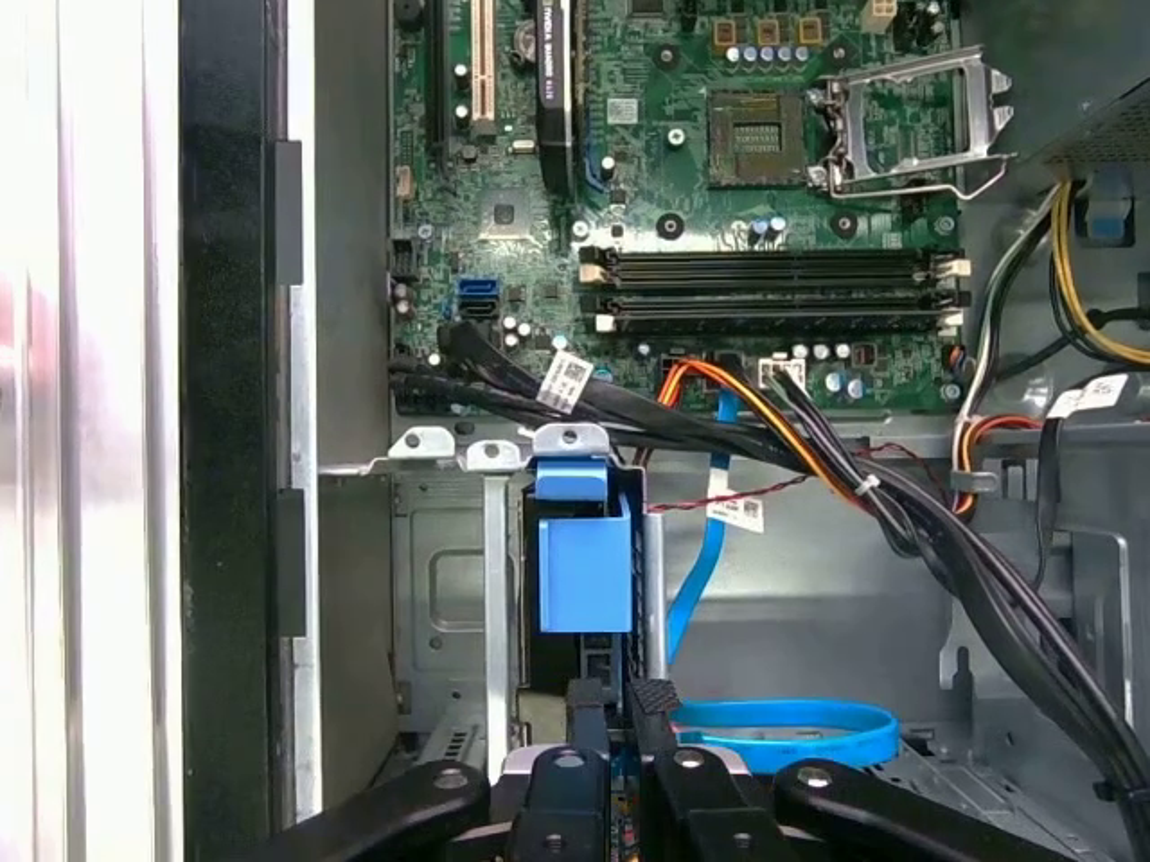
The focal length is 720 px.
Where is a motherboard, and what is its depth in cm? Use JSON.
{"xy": [608, 193], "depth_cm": 30.6}
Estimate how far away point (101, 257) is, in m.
0.33
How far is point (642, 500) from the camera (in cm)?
17.2
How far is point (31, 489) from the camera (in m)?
0.33
